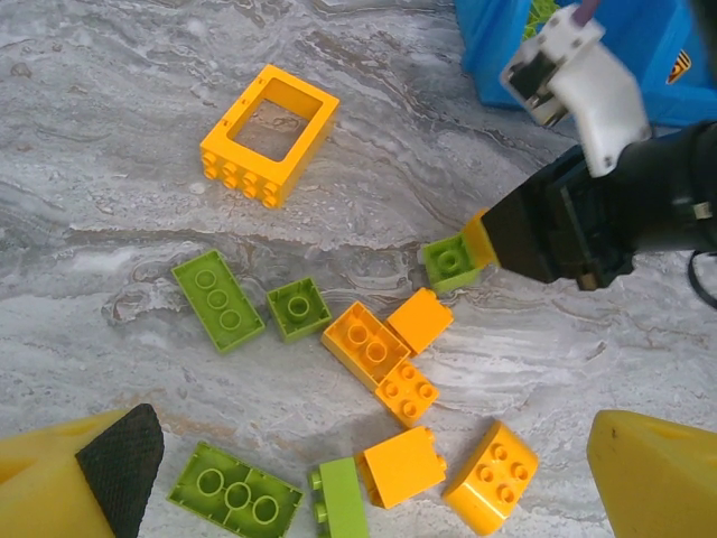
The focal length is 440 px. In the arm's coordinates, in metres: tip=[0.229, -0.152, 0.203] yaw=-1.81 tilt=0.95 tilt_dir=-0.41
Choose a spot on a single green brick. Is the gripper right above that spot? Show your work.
Single green brick: at (448, 261)
Where the gripper would land: (297, 474)
Gap right in the picture ≈ 0.095 m
Gap up in the picture ≈ 0.138 m
Picture right, in the arm's axes = (cos(yaw), sin(yaw)) = (cos(-1.81), sin(-1.81)) = (-0.237, -0.972)
Picture up, in the arm's axes = (-sin(yaw), cos(yaw)) = (0.972, -0.237)
Move = gap right × picture right + gap up × picture up = 0.095 × (-0.237, -0.972) + 0.138 × (0.972, -0.237) = (0.112, -0.125) m
New position = tip + move = (0.229, -0.152) + (0.112, -0.125) = (0.341, -0.277) m
Distance to move = √(0.112² + (-0.125)²) = 0.168 m
Lined up (within 0.02 m)? 0.168 ≥ 0.02, so no
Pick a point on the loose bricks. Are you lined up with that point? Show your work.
Loose bricks: at (364, 340)
Where the gripper would land: (297, 474)
Gap right in the picture ≈ 0.035 m
Gap up in the picture ≈ 0.077 m
Picture right, in the arm's axes = (cos(yaw), sin(yaw)) = (cos(-1.81), sin(-1.81)) = (-0.237, -0.972)
Picture up, in the arm's axes = (-sin(yaw), cos(yaw)) = (0.972, -0.237)
Move = gap right × picture right + gap up × picture up = 0.035 × (-0.237, -0.972) + 0.077 × (0.972, -0.237) = (0.067, -0.052) m
New position = tip + move = (0.229, -0.152) + (0.067, -0.052) = (0.296, -0.204) m
Distance to move = √(0.067² + (-0.052)²) = 0.085 m
Lined up (within 0.02 m)? 0.085 ≥ 0.02, so no
